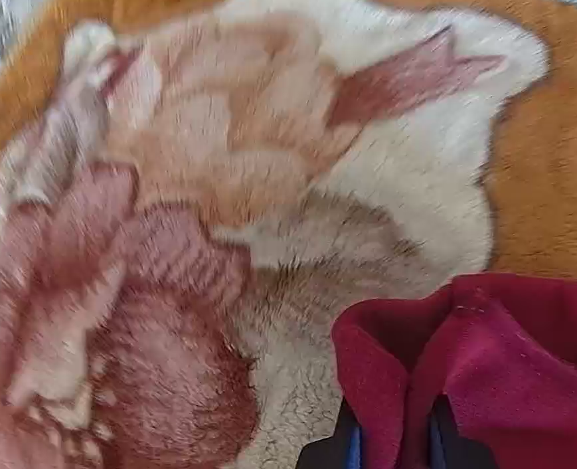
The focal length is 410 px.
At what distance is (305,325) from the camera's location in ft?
0.50

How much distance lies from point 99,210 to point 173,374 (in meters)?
0.11

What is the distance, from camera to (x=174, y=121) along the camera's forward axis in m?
0.22

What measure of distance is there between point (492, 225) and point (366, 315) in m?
0.06

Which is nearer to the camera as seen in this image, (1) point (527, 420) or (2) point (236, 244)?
(1) point (527, 420)

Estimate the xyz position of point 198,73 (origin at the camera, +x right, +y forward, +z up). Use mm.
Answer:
(-55, 222, 93)

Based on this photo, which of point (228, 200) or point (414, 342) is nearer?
point (414, 342)

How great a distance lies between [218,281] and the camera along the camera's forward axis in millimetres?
171

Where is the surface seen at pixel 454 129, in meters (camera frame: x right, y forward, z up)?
(0.070, 0.165, 0.048)

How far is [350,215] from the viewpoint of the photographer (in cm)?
16.3

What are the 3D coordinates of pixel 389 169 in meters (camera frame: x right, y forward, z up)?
(0.041, 0.165, 0.027)

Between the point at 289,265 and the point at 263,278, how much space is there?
1.2cm

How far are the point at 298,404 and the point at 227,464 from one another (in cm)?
3.9

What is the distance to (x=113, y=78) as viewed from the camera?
24.8 centimetres

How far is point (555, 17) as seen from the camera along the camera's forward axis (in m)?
0.17

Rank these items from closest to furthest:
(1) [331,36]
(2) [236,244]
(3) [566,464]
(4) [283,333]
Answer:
(3) [566,464], (4) [283,333], (2) [236,244], (1) [331,36]

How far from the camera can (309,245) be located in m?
0.16

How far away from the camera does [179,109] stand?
21.8cm

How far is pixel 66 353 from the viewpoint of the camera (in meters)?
0.18

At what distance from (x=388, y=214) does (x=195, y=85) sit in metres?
0.14

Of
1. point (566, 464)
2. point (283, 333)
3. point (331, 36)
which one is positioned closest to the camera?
point (566, 464)

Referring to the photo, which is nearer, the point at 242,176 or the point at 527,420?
the point at 527,420
